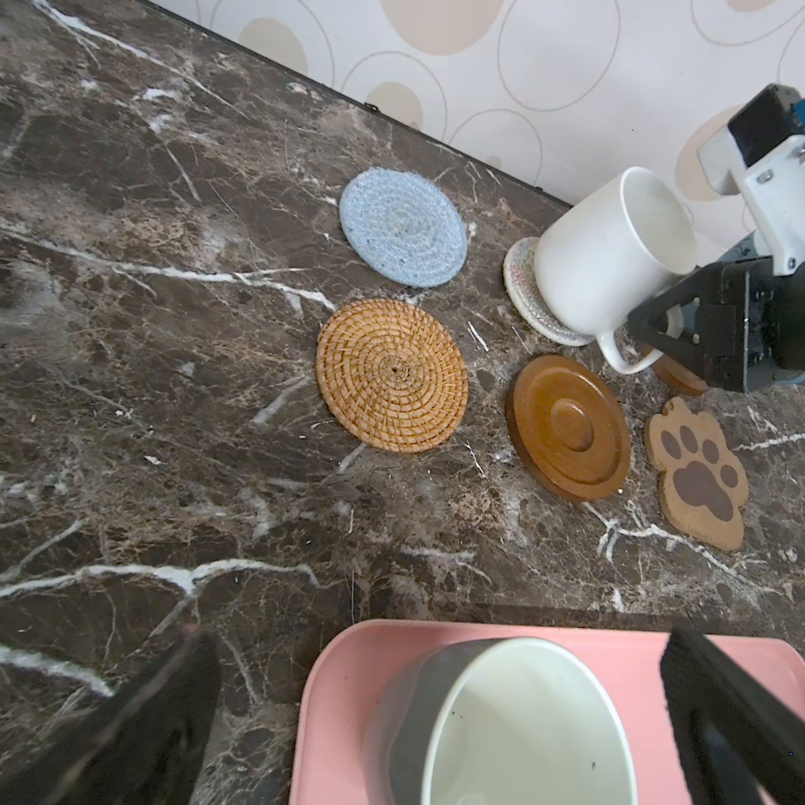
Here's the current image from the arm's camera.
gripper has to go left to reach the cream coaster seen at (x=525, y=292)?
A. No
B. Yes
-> A. No
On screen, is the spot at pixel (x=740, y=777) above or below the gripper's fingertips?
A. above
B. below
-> B. below
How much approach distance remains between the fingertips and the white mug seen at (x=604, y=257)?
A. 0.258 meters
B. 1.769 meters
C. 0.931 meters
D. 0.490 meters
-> A. 0.258 meters
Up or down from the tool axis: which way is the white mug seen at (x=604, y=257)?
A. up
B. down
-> A. up
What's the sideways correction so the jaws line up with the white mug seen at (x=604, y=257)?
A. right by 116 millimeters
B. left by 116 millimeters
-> A. right by 116 millimeters
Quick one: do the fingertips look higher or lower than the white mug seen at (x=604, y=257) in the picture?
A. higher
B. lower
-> B. lower
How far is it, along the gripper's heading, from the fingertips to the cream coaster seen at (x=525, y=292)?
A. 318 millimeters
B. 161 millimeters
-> A. 318 millimeters
